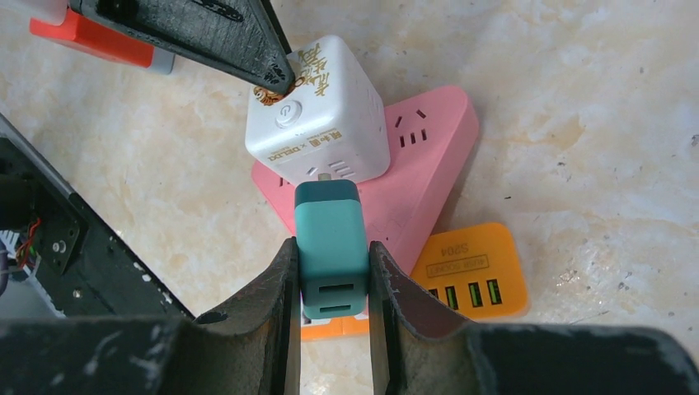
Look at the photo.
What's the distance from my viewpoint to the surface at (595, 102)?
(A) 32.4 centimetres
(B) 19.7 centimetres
B
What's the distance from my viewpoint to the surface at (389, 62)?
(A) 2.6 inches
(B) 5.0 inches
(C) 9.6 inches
C
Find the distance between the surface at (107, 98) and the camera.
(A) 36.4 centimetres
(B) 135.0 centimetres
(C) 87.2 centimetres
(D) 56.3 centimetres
A
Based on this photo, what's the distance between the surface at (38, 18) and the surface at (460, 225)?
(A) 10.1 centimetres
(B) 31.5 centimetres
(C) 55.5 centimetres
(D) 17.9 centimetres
B
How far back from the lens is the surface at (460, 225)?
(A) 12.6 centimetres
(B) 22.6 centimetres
B
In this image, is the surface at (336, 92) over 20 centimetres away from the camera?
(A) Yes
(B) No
B
